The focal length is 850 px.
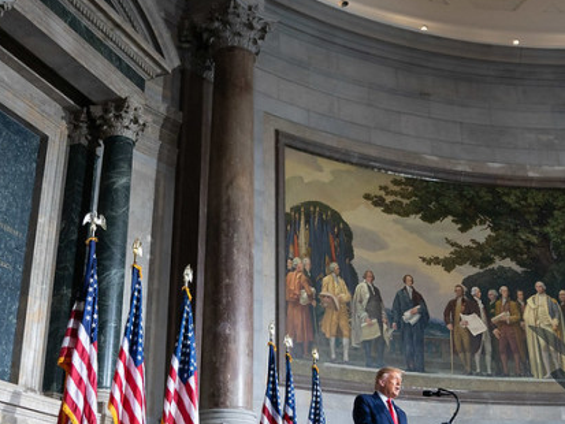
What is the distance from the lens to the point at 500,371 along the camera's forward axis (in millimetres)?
12470

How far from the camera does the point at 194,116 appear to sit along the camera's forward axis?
1152cm

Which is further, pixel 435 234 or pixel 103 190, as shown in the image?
pixel 435 234

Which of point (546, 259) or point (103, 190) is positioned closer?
point (103, 190)

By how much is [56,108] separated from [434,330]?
6.19 m

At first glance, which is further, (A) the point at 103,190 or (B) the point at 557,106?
(B) the point at 557,106

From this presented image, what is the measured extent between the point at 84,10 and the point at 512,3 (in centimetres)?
872

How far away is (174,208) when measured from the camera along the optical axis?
11.1 m

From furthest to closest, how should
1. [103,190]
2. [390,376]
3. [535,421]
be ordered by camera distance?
[535,421]
[103,190]
[390,376]

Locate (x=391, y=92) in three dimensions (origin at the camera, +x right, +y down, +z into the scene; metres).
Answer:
(1.85, -2.02, 14.29)

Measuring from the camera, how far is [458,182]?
1380 cm

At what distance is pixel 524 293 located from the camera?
515 inches

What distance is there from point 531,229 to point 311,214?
382 centimetres

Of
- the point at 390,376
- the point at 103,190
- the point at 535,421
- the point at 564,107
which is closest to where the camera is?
the point at 390,376

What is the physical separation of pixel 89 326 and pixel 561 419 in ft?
26.4

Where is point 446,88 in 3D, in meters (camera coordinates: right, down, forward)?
(2.87, -2.17, 14.73)

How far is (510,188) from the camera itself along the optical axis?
13.9 m

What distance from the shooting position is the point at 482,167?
13971 mm

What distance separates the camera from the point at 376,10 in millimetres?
14818

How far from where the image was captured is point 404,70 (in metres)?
14.6

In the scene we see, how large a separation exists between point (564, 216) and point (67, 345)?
373 inches

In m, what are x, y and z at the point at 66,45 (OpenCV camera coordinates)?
(-2.34, -1.80, 9.55)

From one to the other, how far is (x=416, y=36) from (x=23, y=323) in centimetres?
847
